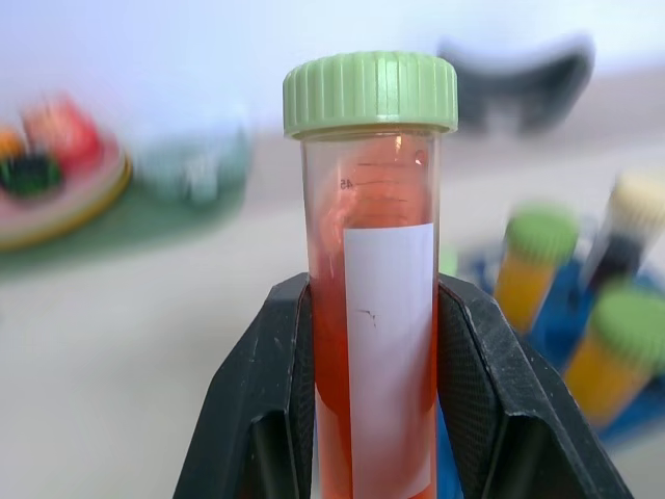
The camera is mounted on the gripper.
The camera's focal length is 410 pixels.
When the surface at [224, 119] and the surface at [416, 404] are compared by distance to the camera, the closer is the surface at [416, 404].
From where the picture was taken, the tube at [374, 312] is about 7.6 centimeters away.
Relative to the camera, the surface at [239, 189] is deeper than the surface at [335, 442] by 38.9 centimeters.
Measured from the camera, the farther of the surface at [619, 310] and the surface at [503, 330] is the surface at [619, 310].
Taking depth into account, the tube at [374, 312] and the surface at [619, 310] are 14.8 centimeters apart.
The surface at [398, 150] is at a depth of 7.4 centimeters.
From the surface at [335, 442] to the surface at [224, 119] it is 52.5 centimeters.
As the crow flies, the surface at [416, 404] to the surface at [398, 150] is 5.0 centimeters.
